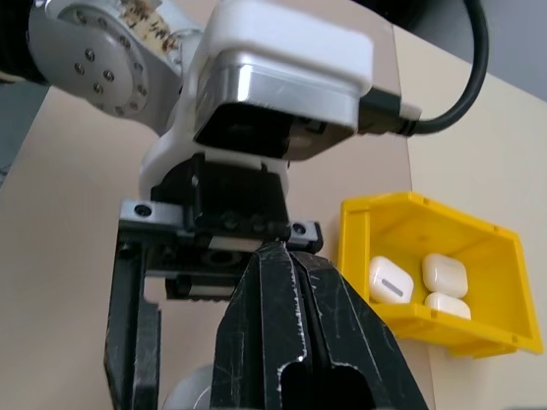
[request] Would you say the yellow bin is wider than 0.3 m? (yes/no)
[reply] no
